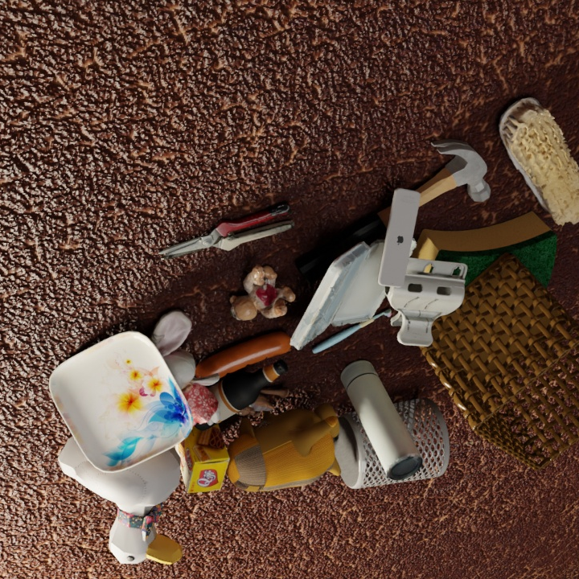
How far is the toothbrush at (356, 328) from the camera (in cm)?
128.7
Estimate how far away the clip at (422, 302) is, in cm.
116.7
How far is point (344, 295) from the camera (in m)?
1.137
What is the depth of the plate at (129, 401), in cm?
109.6
